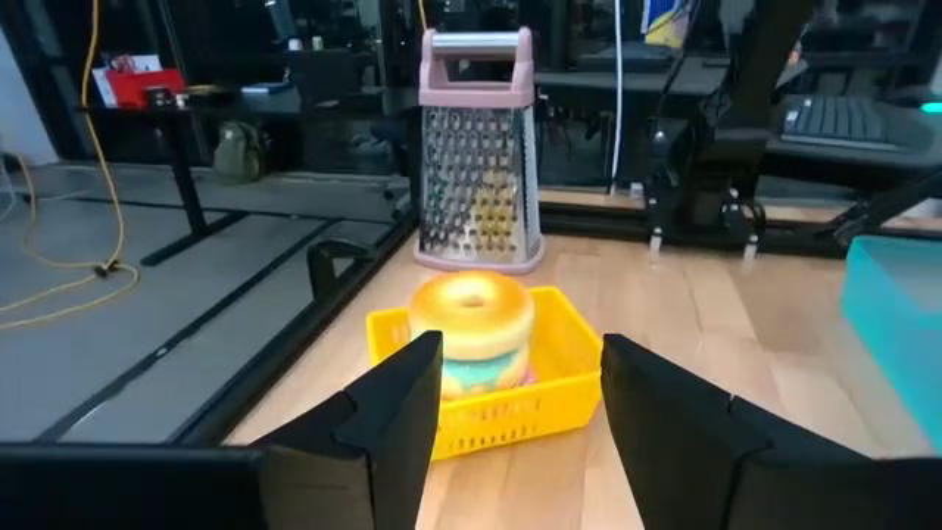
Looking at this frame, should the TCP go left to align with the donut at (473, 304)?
yes
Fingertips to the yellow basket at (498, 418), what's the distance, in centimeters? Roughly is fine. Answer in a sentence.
Distance from the claw tips to the yellow basket at (498, 418) is estimated at 20 cm.
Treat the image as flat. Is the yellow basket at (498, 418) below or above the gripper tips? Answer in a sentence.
In the image, the yellow basket at (498, 418) is below the gripper tips.
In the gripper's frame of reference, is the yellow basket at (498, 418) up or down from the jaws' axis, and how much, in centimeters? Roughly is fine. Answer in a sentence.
The up/down offset of the yellow basket at (498, 418) from the tool axis, in gripper coordinates, is 13 cm down.
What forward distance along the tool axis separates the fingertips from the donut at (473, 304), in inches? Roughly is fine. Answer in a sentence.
The axial distance from the jaws to the donut at (473, 304) is 7 in.
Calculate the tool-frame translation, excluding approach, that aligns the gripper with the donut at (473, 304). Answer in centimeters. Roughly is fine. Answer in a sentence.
The alignment correction needed for the donut at (473, 304) in the tool frame is 1 cm left and 7 cm down.
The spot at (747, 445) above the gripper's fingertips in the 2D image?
No.
